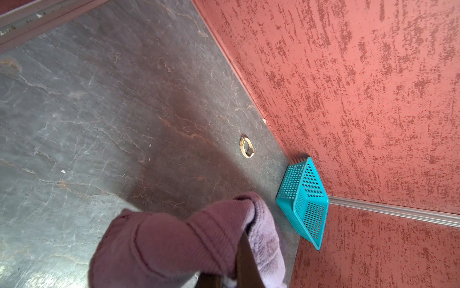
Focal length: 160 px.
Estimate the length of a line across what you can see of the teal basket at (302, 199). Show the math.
True span ≈ 37.9 cm
Opposite edges: (288, 166), (321, 243)
Span in pixels = √((321 − 288)² + (243 − 166)²) = 84 px
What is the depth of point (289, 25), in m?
0.417
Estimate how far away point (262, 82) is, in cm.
58.2
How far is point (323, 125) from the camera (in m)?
0.593
